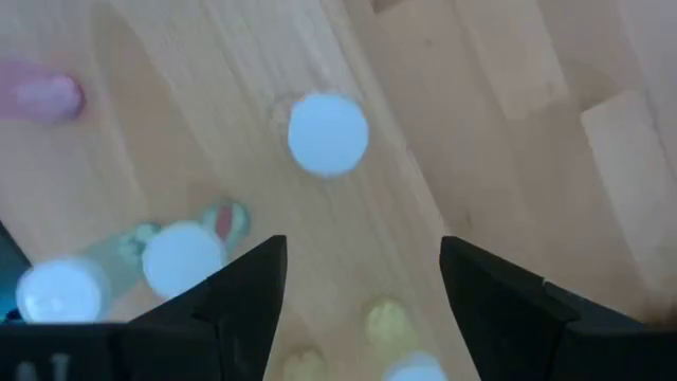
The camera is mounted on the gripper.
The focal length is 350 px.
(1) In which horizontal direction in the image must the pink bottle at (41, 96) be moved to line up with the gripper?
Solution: right
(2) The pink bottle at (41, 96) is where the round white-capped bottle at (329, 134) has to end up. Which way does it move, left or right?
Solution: left
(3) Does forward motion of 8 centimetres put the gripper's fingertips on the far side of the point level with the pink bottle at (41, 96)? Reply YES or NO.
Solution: YES.
